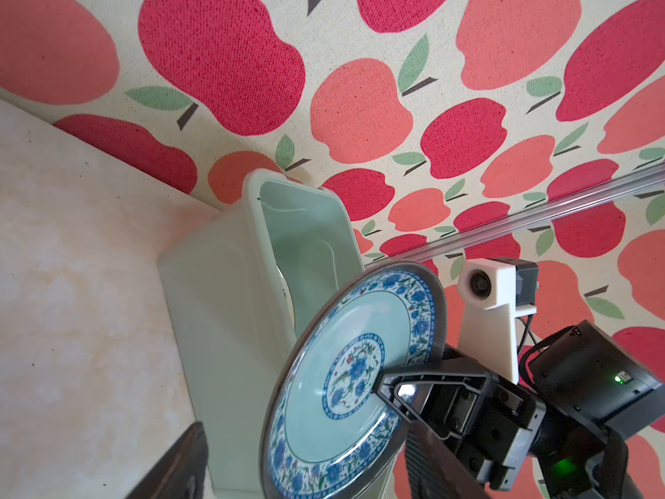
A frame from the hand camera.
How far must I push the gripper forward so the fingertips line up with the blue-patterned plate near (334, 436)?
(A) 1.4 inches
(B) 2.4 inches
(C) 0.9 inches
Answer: B
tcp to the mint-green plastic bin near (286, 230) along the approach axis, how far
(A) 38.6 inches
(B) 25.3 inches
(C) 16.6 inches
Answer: C
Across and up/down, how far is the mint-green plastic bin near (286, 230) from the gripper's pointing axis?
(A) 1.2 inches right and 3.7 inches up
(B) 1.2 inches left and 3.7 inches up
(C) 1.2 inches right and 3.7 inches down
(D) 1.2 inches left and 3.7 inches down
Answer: D
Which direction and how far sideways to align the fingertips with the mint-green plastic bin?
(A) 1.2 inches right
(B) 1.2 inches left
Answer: B
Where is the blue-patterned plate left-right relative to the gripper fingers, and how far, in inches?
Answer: 0.7 inches right.
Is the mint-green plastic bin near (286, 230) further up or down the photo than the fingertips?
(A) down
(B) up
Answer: B
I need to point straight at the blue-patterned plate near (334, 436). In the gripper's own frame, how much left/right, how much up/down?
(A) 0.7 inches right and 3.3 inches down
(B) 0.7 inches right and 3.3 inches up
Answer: A
